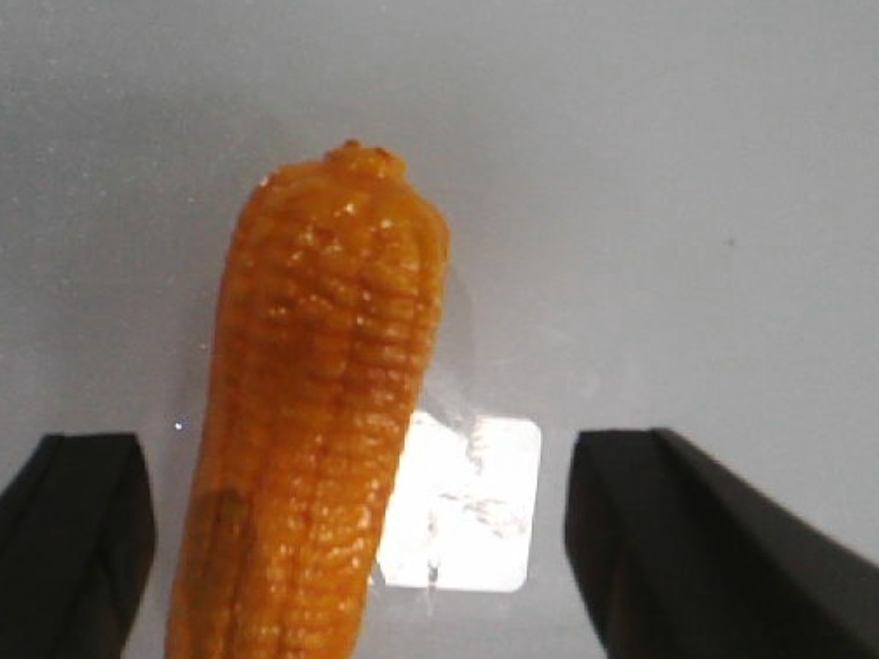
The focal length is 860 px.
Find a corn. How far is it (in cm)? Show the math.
Position in the image: (333, 278)
Edge pixels: (206, 414), (402, 446)
Span in pixels = √((402 − 206)² + (446 − 414)²) = 199 px
Physical span ≈ 3.6 cm
Depth = focal length × physical span ÷ span in pixels = 860 × 3.6 ÷ 199 = 15.6 cm
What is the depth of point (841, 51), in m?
0.196
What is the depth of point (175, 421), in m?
0.193
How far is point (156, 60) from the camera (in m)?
0.187
